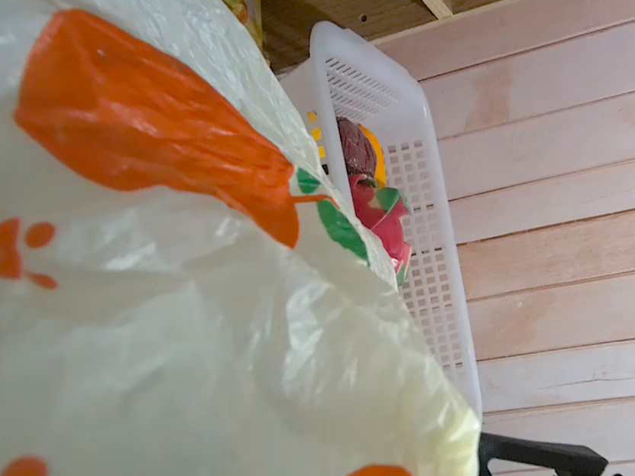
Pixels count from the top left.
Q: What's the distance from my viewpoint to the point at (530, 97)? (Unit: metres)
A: 0.556 m.
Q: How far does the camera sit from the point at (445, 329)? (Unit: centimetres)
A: 54.7 cm.
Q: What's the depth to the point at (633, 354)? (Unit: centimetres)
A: 52.4 cm.
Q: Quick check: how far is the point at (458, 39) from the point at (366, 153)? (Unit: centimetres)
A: 23.0 cm.
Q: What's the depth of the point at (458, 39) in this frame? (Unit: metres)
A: 0.588 m.
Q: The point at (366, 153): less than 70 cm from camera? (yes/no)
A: Yes.
